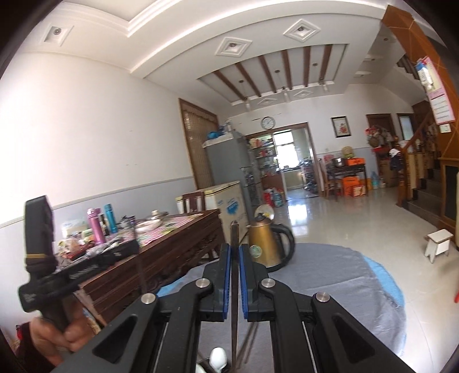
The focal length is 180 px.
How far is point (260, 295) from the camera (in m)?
0.08
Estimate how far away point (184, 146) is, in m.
2.71
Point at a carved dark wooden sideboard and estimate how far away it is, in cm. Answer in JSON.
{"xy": [169, 257], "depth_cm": 74.4}
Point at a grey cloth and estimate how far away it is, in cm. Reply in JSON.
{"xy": [338, 271], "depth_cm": 52.6}
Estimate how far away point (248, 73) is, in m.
2.61
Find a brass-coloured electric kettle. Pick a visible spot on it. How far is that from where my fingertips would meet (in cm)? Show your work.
Where the fingertips would meet: at (234, 250), depth ≈ 12.9 cm
Brass-coloured electric kettle: at (265, 241), depth ≈ 66.4 cm
Forward = object depth − fingertip depth = 66.4 − 12.9 = 53.5 cm
Right of the fingertips ≈ 12.6 cm
Down from the fingertips ≈ 11.6 cm
Straight-line distance = √(forward² + right² + down²) = √(53.5² + 12.6² + 11.6²) = 56.2 cm
